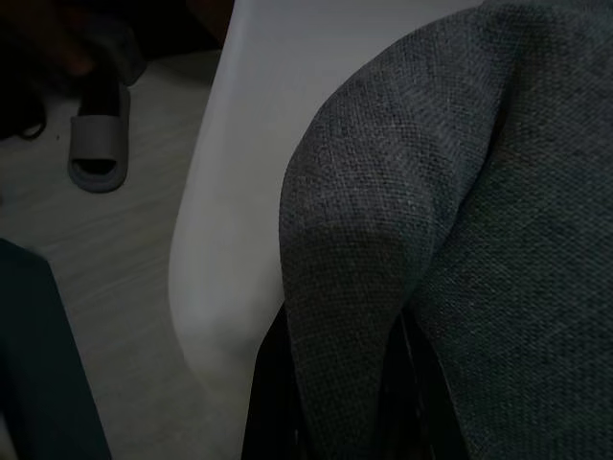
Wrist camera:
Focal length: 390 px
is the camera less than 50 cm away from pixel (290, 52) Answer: yes
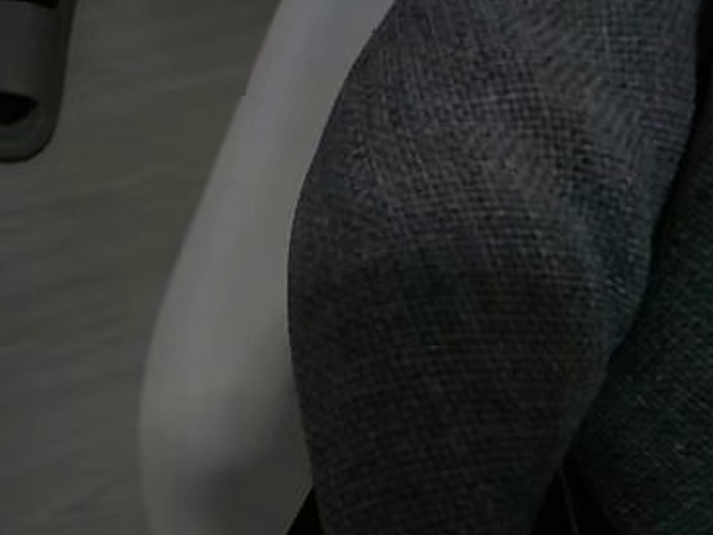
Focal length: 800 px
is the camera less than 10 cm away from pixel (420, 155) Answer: yes
